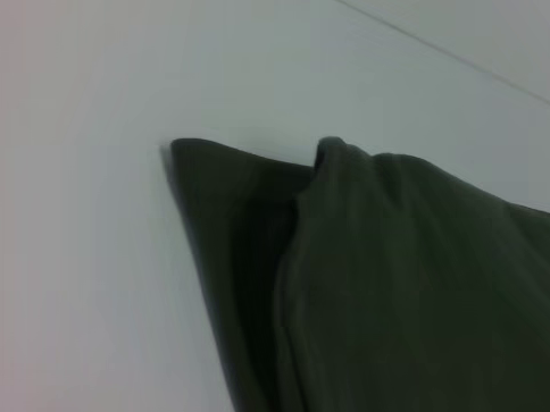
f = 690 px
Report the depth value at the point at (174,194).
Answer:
Its depth is about 22.3 cm.
